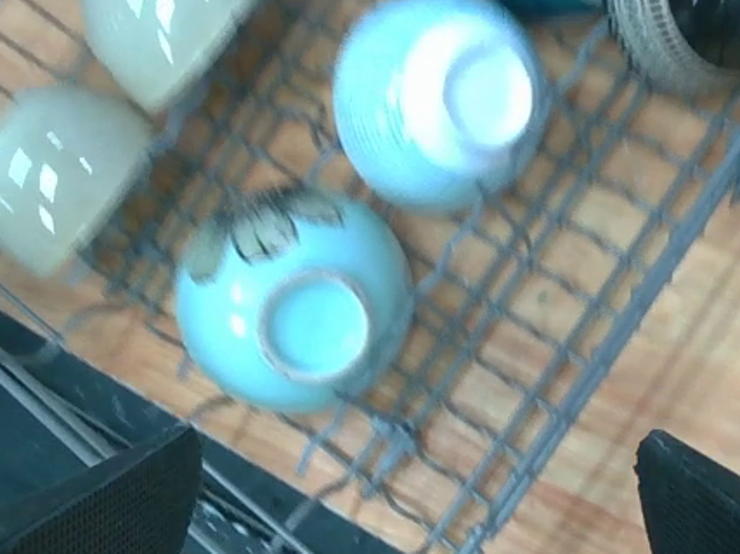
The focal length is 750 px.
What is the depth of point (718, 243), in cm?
38.2
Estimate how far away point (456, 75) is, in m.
0.330
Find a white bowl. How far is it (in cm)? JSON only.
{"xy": [56, 160], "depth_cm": 39.2}
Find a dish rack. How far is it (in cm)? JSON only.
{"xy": [541, 272], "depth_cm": 39.6}
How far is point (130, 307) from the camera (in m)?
0.467
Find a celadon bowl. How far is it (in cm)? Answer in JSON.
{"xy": [297, 295], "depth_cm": 32.7}
